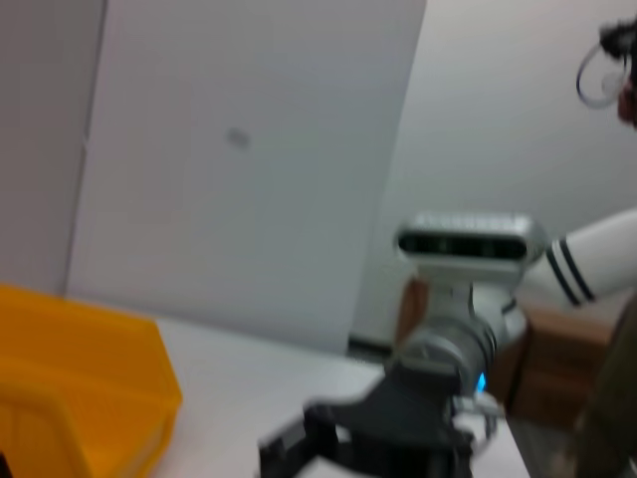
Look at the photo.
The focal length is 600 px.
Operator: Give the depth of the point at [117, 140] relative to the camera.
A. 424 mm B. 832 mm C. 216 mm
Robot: B
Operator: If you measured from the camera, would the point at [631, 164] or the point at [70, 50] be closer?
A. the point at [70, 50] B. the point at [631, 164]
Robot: A
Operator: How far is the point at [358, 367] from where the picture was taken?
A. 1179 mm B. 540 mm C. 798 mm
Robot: C
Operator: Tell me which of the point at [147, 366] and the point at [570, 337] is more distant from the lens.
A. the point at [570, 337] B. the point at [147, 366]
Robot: A
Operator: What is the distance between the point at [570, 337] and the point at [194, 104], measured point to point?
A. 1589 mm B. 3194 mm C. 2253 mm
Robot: A
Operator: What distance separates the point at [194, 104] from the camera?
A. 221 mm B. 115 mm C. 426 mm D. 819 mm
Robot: D
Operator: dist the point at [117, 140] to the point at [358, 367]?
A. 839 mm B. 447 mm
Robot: B
